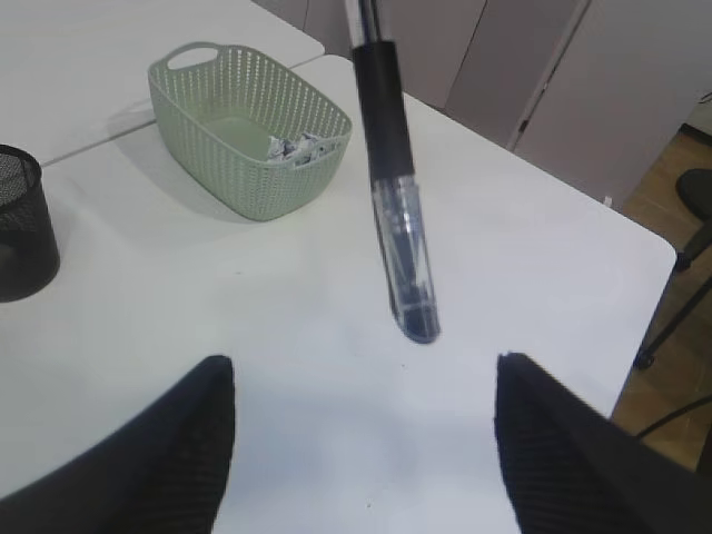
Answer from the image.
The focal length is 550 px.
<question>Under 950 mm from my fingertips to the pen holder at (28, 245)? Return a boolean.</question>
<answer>True</answer>
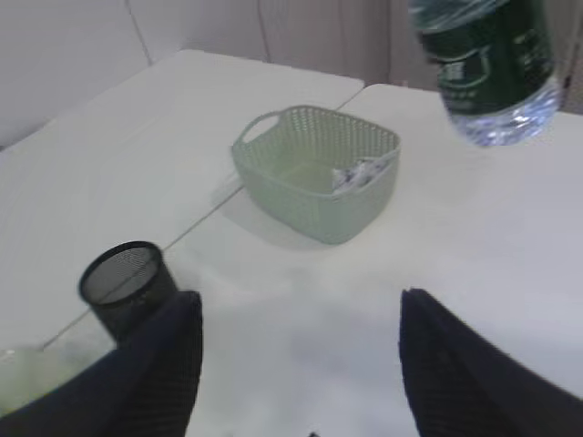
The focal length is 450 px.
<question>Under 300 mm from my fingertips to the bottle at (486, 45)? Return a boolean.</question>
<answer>True</answer>
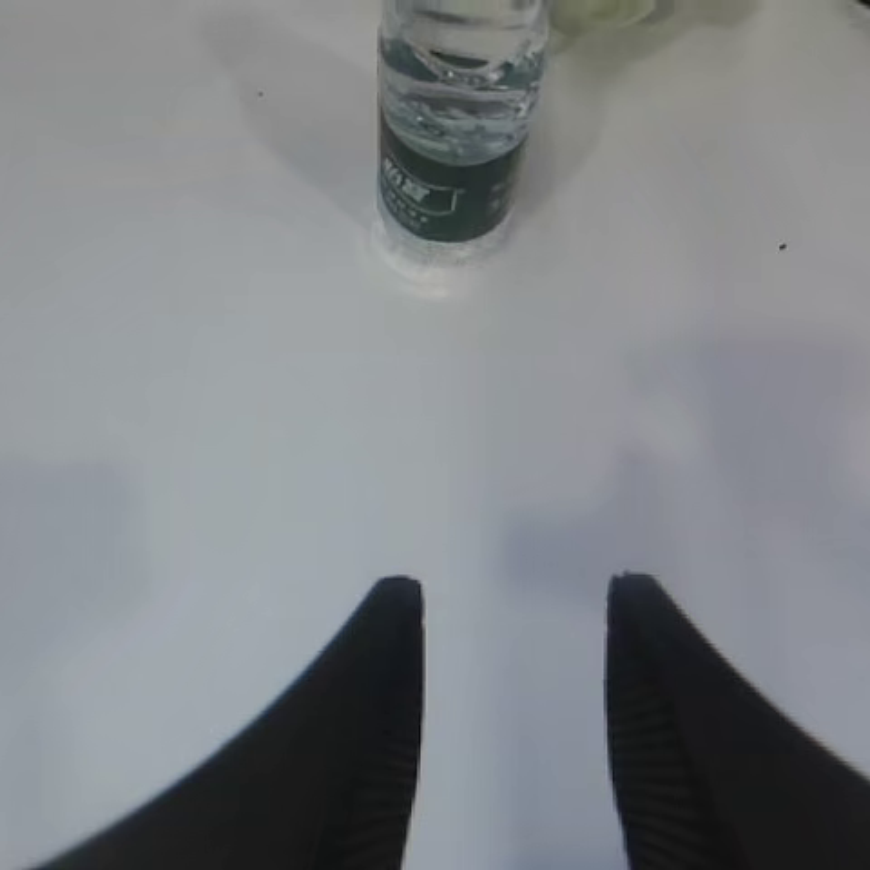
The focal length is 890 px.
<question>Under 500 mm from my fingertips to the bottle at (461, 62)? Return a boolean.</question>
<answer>True</answer>
